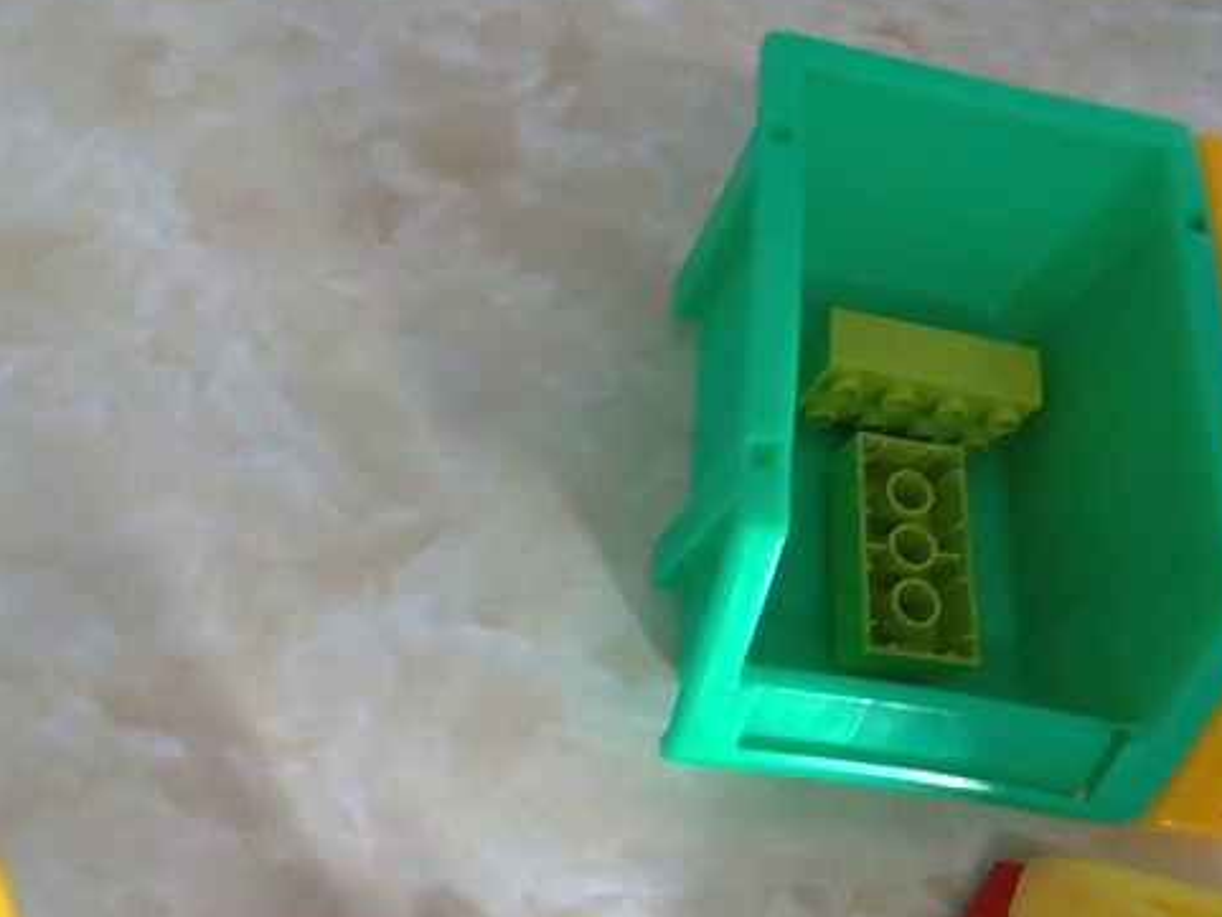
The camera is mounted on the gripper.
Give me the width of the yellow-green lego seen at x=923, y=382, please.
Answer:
3.2 centimeters or so.
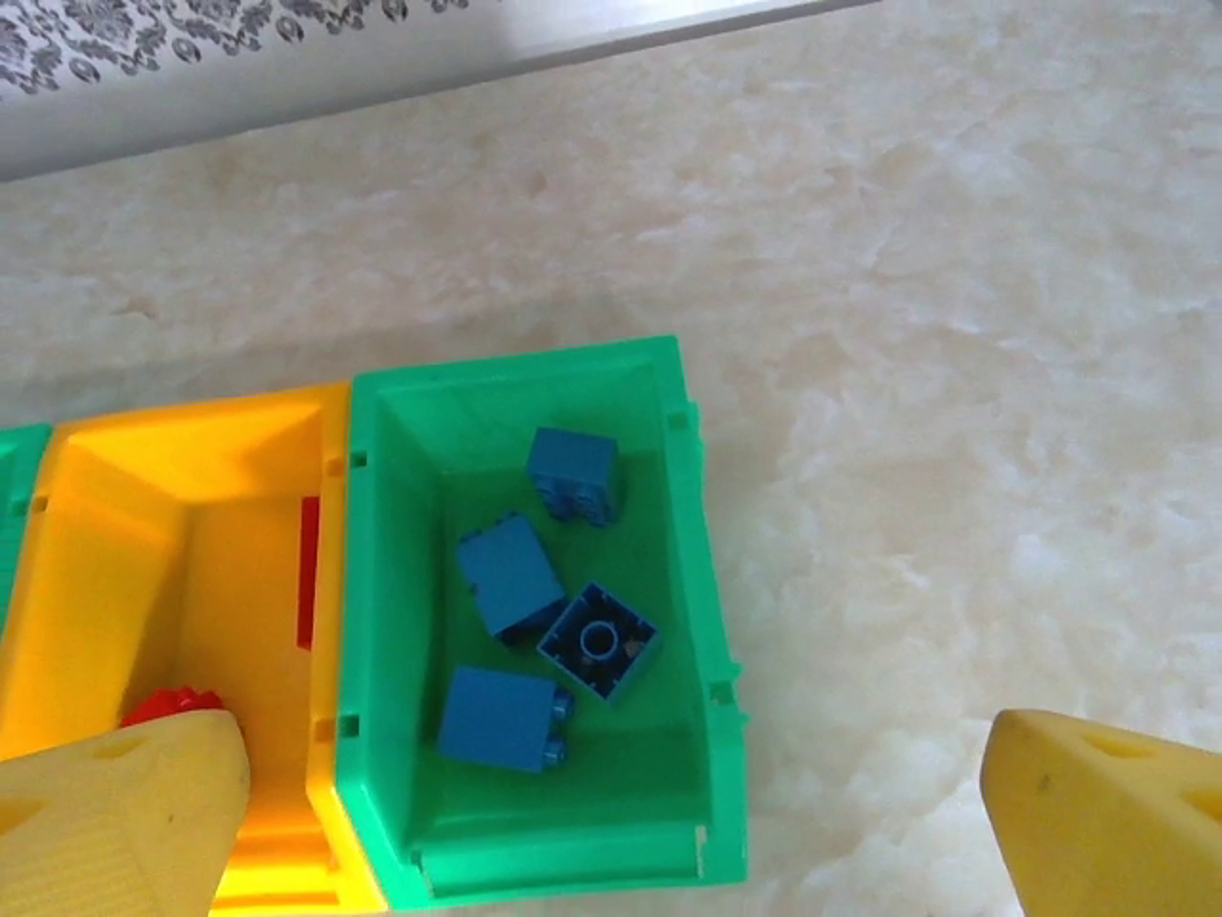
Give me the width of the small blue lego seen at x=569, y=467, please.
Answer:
3.3 centimeters or so.
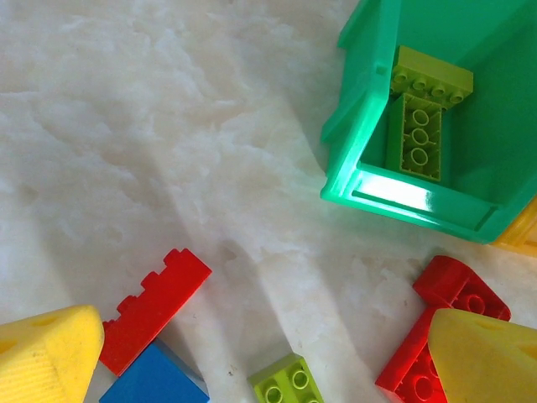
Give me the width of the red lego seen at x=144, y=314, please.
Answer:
2.0 centimeters or so.
